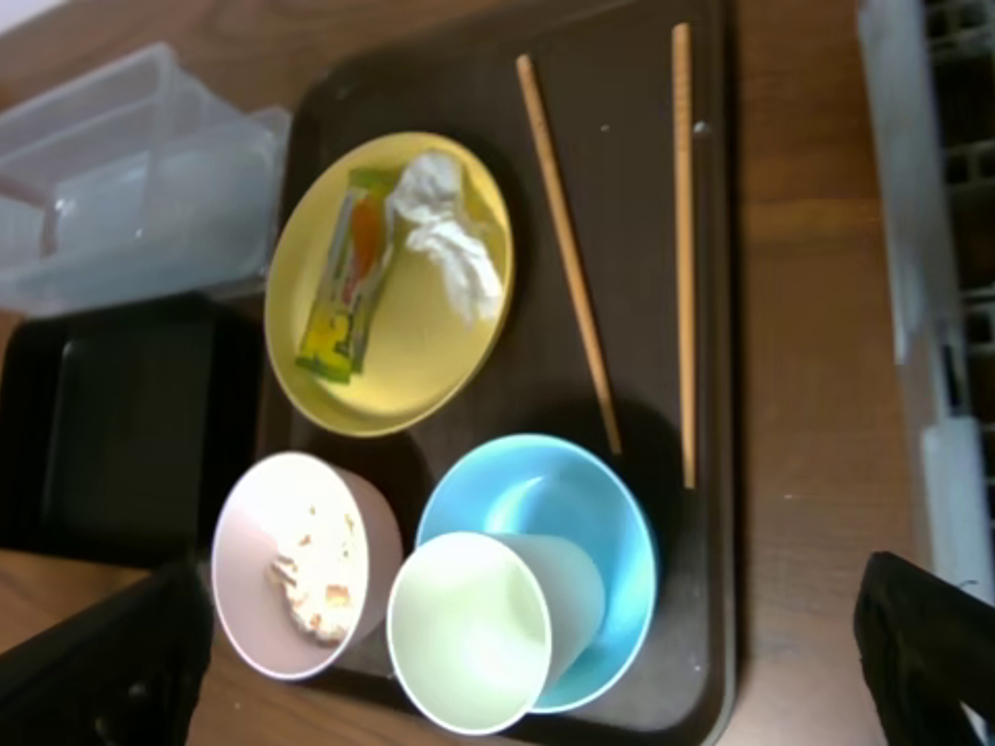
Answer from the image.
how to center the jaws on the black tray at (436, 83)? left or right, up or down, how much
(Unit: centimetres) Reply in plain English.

In the plane perpendicular to the gripper's axis, the tool must move to align with the black tray at (436, 83) by 5.6 centimeters left and 6.0 centimeters up.

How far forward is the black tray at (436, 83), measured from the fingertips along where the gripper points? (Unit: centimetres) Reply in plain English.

The remaining forward travel before the fingers are even with the black tray at (436, 83) is 38.9 centimeters.

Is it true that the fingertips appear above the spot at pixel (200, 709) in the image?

Yes.

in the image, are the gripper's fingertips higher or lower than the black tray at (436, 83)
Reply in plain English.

In the image, the gripper's fingertips appear lower than the black tray at (436, 83).

